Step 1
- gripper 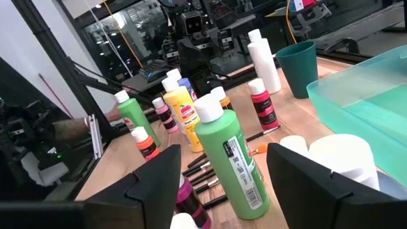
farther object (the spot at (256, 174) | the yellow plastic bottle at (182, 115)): yellow plastic bottle at (182, 115)
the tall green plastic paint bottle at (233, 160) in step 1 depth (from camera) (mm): 243
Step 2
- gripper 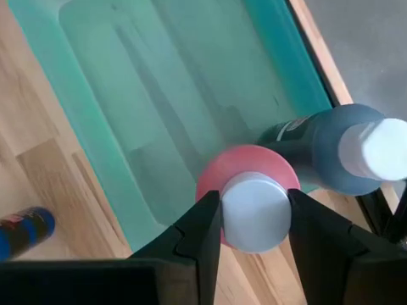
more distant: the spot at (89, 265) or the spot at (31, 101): spot at (31, 101)
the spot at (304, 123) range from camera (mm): 159
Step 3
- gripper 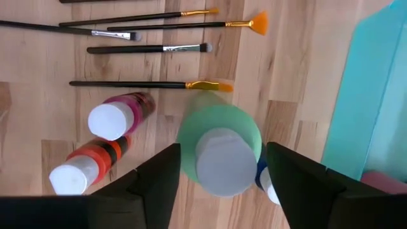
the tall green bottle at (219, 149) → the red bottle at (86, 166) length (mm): 121
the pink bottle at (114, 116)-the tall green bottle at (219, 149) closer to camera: tall green bottle
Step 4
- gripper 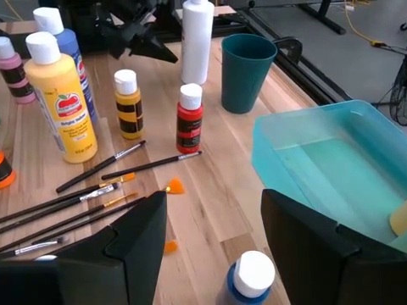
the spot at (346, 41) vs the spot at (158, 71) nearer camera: spot at (158, 71)
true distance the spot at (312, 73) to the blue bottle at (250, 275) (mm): 2361
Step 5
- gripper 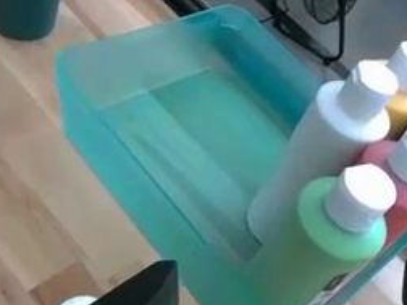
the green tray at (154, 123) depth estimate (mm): 448
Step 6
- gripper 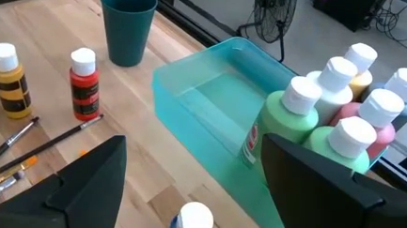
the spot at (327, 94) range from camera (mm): 313
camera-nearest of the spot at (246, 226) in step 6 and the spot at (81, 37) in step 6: spot at (246, 226) in step 6
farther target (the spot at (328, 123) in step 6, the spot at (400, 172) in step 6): spot at (400, 172) in step 6
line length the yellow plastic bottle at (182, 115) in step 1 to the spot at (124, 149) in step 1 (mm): 303
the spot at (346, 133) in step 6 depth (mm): 247
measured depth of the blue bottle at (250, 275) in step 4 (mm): 189
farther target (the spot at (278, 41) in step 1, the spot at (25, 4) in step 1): spot at (278, 41) in step 1
